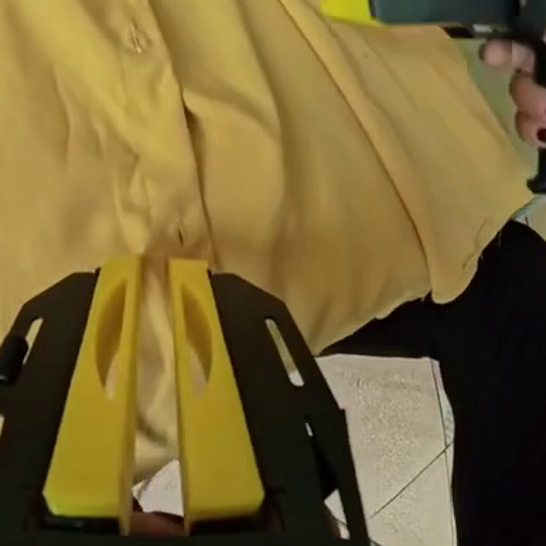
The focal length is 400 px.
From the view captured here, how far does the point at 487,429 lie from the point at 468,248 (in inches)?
7.92

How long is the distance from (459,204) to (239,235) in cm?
25.3

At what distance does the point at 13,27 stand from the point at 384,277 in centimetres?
32.1

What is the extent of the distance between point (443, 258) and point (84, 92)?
321 mm

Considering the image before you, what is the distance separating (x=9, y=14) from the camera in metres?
0.186

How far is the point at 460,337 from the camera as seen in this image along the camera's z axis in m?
0.453

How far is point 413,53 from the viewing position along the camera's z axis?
40.2 centimetres

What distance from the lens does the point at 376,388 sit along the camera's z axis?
1292 mm

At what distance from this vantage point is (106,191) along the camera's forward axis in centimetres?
20.9

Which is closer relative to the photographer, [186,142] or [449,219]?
[186,142]

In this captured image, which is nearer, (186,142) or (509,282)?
(186,142)

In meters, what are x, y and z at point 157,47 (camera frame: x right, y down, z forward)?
(-0.068, -0.150, 0.231)

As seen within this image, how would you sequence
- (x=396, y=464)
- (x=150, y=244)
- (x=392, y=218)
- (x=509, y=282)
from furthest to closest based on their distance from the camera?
(x=396, y=464)
(x=509, y=282)
(x=392, y=218)
(x=150, y=244)

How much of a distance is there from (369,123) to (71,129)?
24.9cm

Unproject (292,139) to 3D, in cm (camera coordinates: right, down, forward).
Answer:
(1.7, -9.5, 28.2)

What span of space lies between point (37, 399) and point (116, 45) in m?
0.233

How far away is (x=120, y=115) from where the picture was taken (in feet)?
0.709

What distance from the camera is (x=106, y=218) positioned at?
0.680 ft

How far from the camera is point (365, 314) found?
307 mm

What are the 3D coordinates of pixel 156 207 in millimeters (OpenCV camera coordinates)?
(-66, -38, 220)

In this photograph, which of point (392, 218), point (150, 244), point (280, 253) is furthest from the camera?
point (392, 218)

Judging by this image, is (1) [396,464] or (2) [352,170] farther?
(1) [396,464]

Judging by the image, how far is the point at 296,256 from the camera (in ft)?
0.884
